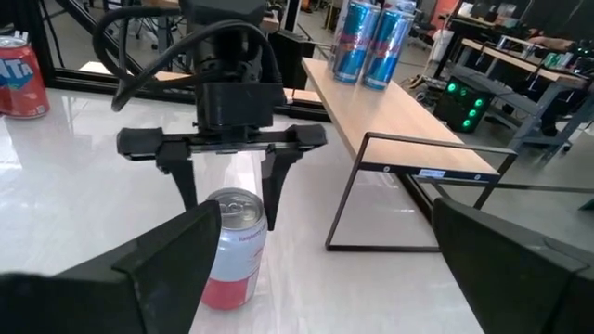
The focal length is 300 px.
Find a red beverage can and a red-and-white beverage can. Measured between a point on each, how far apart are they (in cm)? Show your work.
Red beverage can: pixel (23, 96), depth ≈ 48.7 cm
Red-and-white beverage can: pixel (227, 293), depth ≈ 29.0 cm
Gap across the image ≈ 44.4 cm
Depth gap = 48.7 - 29.0 = 19.7 cm
Total distance = √(gap across the image² + depth gap²) = √(44.4² + 19.7²) = 48.6 cm
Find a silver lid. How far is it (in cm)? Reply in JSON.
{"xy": [239, 203], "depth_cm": 27.2}
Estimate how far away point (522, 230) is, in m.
0.080
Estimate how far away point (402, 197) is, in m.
0.556
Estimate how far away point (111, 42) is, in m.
0.577
